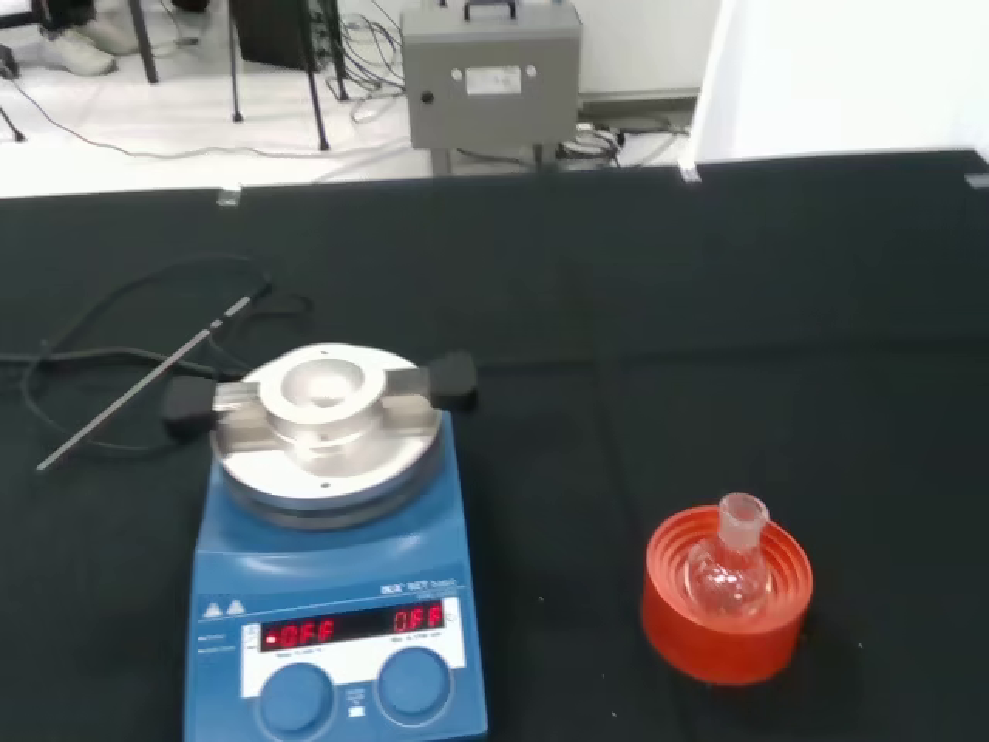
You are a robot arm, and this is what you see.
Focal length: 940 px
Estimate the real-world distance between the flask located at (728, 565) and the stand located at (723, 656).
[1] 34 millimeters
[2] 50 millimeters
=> [2] 50 millimeters
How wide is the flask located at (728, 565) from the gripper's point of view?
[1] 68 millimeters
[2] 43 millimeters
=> [2] 43 millimeters
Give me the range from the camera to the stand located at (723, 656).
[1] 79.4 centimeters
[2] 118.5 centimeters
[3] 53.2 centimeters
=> [3] 53.2 centimeters
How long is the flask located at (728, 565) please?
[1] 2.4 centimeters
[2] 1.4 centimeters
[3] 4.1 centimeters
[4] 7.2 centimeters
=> [4] 7.2 centimeters
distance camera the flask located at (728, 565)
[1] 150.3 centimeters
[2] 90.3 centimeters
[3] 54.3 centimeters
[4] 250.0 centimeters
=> [3] 54.3 centimeters
